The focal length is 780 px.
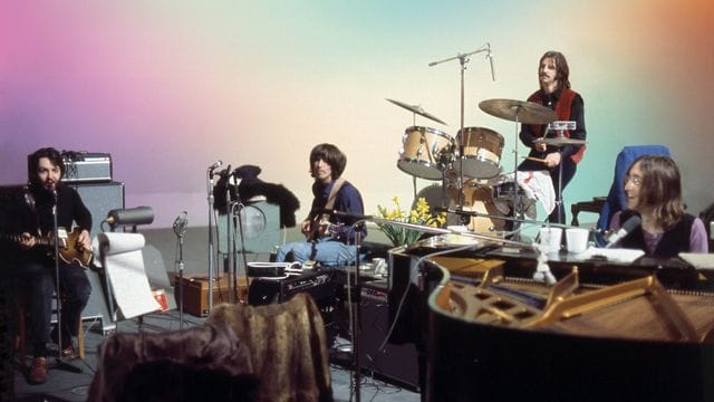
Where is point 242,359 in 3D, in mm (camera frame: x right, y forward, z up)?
(-364, 2498, -503)

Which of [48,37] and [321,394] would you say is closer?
[321,394]

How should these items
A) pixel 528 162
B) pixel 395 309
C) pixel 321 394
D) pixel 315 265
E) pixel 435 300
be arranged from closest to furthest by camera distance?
pixel 435 300 < pixel 321 394 < pixel 395 309 < pixel 315 265 < pixel 528 162

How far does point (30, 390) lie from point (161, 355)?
2.43m

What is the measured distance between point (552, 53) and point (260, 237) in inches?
115

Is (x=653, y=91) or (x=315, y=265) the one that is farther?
(x=653, y=91)

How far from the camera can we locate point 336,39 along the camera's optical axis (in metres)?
7.21

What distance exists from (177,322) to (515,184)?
2.78 metres

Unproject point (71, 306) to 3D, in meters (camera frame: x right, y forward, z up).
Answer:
(-1.83, 5.02, -0.68)

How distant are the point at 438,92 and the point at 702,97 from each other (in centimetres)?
263

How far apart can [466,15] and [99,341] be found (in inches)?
176

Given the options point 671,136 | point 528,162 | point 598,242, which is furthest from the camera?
point 671,136

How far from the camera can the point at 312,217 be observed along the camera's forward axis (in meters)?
5.64

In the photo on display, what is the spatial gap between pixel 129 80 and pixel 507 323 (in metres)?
4.93

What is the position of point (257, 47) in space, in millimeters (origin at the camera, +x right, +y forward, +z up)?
(-882, 6922, 1354)

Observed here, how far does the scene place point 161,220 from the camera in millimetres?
6617

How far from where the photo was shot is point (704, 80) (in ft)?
25.4

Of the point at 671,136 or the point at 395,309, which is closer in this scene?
the point at 395,309

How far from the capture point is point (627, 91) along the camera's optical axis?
7793 mm

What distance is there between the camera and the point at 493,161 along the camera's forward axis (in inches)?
250

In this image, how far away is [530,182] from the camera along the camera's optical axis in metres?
6.27

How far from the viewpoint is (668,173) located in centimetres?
357

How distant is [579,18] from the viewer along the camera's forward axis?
7.62 m
